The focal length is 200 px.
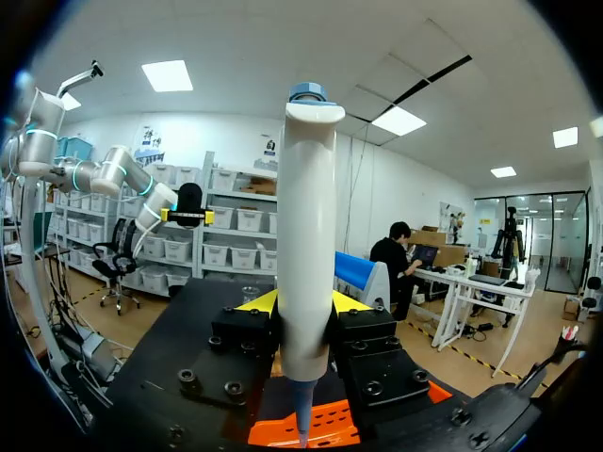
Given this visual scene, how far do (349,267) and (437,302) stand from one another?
3165mm

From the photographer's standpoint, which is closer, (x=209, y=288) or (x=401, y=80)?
(x=209, y=288)

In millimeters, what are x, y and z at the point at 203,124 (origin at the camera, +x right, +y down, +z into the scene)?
(-1481, -1386, 2391)

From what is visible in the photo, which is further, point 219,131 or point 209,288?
point 219,131

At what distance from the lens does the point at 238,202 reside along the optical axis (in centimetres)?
248.8

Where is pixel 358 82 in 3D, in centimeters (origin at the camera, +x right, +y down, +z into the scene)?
(56.4, -146.5, 169.9)

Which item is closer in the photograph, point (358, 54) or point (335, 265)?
point (335, 265)

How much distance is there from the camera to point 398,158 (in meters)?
3.371

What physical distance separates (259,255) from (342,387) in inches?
78.07

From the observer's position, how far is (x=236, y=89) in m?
1.962

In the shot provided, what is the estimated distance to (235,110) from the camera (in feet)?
8.034

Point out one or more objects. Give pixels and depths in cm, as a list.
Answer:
- pipette [307, 226]: 7.1 cm

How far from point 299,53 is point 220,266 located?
2325 millimetres

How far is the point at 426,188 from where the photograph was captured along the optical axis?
359.4 cm

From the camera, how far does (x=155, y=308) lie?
5.129 ft

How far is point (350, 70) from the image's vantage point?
5.005 feet

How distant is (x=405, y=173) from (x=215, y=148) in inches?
131.19

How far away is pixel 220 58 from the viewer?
137.3 cm
